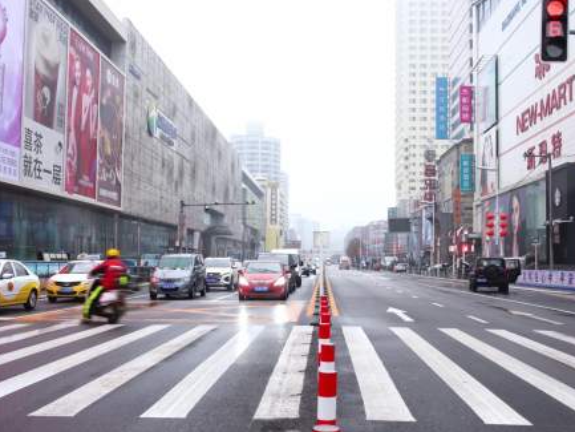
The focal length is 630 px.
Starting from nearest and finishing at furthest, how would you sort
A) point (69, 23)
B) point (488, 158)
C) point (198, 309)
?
point (198, 309) < point (69, 23) < point (488, 158)

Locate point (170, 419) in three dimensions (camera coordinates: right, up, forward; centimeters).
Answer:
(-109, -190, 587)

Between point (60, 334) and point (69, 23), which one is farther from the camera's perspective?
point (69, 23)

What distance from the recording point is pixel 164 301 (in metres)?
23.0

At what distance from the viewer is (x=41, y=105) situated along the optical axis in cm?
4120

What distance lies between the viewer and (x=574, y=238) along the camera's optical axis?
43.8 meters

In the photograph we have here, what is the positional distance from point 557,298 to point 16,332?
23.5 m

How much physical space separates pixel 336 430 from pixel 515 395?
15.6 feet

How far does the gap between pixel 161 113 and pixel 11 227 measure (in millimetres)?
32317

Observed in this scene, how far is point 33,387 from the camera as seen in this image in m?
7.28

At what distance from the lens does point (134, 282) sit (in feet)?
120

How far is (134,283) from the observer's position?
36180mm

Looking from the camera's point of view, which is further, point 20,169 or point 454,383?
point 20,169

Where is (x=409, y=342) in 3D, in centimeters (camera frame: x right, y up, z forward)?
(220, -227, 1126)

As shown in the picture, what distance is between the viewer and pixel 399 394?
6973 millimetres

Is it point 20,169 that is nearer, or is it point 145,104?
point 20,169

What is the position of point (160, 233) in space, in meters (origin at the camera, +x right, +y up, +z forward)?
(-14.66, -2.00, 72.70)

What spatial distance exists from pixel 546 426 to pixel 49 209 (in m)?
43.8

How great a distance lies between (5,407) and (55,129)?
39.7 m

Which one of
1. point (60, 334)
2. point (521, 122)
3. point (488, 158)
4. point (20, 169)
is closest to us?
point (60, 334)

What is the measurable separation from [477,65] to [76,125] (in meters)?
47.3

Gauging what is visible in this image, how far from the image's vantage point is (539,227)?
5063 cm

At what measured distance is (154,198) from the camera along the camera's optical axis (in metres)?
68.3
